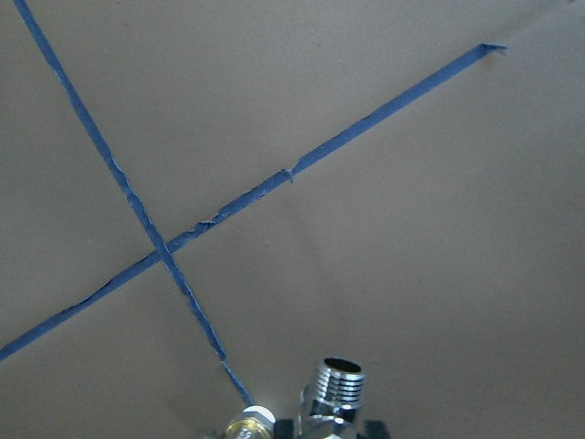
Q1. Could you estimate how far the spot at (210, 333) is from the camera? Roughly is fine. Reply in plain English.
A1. About 356 millimeters.

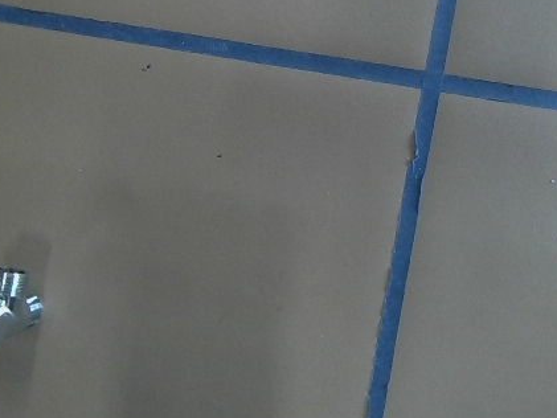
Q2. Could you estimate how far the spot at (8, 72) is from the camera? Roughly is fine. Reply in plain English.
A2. About 353 millimeters.

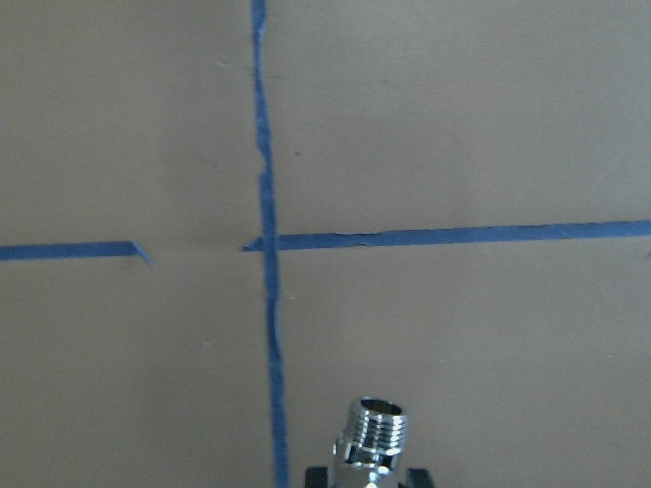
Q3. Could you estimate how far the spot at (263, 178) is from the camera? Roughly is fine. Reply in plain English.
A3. About 306 millimeters.

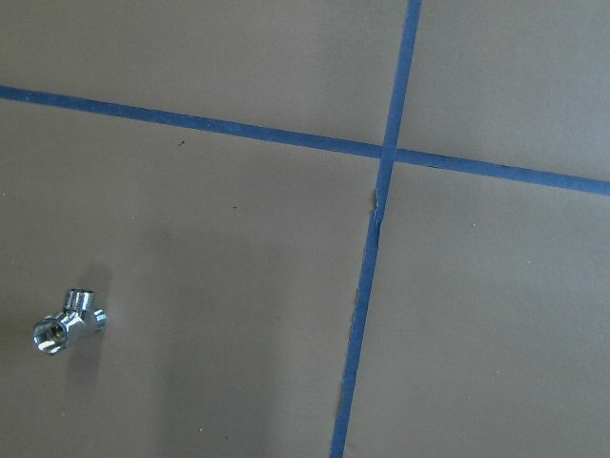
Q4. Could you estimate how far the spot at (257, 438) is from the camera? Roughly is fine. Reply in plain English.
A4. About 341 millimeters.

